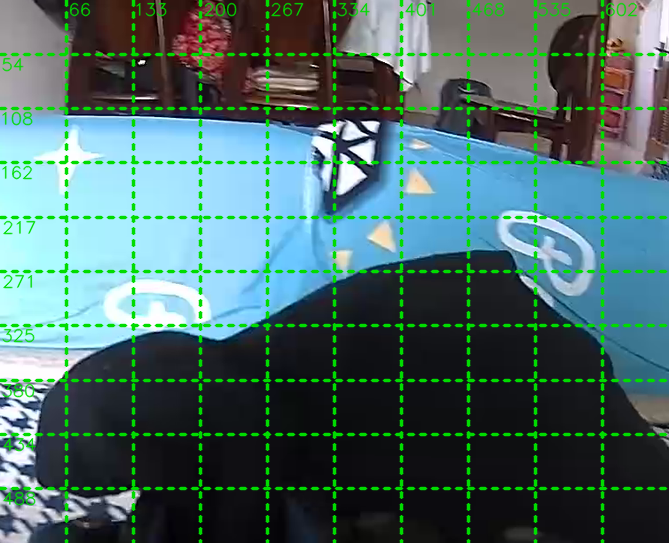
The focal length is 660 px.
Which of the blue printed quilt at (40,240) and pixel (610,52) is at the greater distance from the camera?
Pixel (610,52).
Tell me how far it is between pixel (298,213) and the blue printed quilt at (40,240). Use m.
Roughly 0.186 m.
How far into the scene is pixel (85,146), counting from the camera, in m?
Roughly 0.445 m.
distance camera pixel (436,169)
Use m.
Roughly 0.470 m.
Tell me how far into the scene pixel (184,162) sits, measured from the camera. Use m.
Roughly 0.451 m.
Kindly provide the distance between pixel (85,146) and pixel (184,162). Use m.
Roughly 0.074 m.
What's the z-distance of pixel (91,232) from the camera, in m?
Roughly 0.447 m.
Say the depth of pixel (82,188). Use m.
Roughly 0.445 m.
